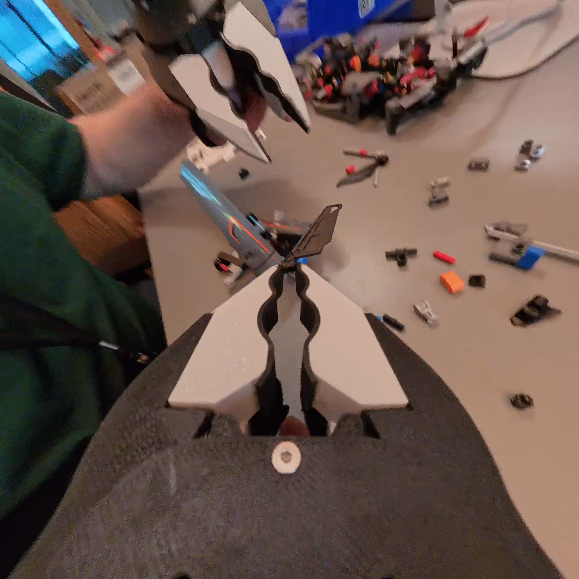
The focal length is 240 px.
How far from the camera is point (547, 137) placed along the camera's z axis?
0.691 ft

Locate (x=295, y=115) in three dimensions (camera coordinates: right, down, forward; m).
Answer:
(0.004, -0.127, 0.178)

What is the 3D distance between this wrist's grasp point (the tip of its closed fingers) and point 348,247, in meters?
0.096

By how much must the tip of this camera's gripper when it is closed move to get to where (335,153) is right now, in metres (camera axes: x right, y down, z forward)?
(0.059, -0.160, 0.160)

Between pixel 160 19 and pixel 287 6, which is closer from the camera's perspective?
pixel 160 19

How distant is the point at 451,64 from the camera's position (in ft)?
0.854

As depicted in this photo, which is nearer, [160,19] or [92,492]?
[92,492]

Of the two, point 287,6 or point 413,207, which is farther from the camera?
point 287,6

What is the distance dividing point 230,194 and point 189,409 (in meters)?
0.342

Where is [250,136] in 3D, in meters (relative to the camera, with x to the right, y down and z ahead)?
(-0.028, -0.110, 0.175)

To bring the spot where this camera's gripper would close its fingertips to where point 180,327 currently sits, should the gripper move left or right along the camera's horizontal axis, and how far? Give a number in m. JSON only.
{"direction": "left", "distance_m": 0.114}

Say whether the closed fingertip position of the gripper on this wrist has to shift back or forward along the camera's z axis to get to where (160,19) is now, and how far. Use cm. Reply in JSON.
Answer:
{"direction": "forward", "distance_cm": 2.9}

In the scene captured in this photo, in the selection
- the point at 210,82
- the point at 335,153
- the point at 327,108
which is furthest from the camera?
the point at 327,108

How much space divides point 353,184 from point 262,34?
148mm

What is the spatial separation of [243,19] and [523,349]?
290 mm

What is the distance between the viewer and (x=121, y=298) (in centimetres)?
28.9

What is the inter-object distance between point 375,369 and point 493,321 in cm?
13.3

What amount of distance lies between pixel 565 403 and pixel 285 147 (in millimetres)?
394

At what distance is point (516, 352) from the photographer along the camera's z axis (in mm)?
143

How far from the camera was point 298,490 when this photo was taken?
0.147 ft

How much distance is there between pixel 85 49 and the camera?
10.946ft

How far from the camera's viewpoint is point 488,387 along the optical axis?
0.139 m

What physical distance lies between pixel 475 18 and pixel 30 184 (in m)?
0.602

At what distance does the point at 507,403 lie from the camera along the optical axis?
0.436 ft

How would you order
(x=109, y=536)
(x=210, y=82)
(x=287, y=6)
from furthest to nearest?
1. (x=287, y=6)
2. (x=210, y=82)
3. (x=109, y=536)

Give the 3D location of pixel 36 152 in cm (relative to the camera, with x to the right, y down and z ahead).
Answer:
(-29.6, -16.1, 28.5)

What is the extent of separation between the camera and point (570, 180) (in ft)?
0.603
